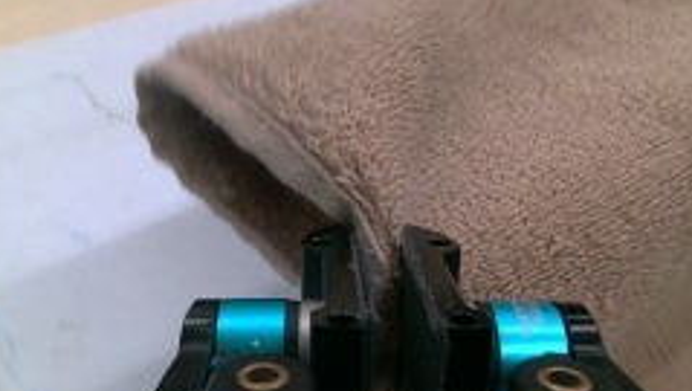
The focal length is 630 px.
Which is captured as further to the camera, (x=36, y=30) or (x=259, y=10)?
(x=259, y=10)

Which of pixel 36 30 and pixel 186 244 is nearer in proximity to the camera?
pixel 186 244

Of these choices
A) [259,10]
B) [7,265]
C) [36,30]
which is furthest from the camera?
[259,10]

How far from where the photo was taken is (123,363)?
182 mm

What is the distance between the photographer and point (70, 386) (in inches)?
6.87

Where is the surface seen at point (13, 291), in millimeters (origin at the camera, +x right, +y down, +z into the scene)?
(-106, 30, 193)

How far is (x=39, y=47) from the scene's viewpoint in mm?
275

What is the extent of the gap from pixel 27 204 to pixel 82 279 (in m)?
0.040

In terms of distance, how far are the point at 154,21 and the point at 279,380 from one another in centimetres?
26.6

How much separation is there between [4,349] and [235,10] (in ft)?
0.654

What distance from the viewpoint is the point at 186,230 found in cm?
21.9

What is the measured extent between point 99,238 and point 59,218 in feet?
0.057

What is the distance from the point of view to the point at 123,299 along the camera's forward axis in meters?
0.197

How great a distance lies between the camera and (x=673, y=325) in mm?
218

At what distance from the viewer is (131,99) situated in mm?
261

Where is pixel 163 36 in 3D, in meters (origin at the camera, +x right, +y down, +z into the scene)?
(-0.085, -0.073, 0.294)

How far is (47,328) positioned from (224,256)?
61mm

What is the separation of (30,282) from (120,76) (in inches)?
4.28

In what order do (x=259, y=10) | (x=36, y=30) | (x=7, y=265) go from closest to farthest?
1. (x=7, y=265)
2. (x=36, y=30)
3. (x=259, y=10)

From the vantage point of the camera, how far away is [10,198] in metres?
0.217

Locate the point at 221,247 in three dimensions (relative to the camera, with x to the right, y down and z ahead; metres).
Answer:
(-0.043, 0.018, 0.217)

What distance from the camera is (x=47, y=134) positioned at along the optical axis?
0.241 metres
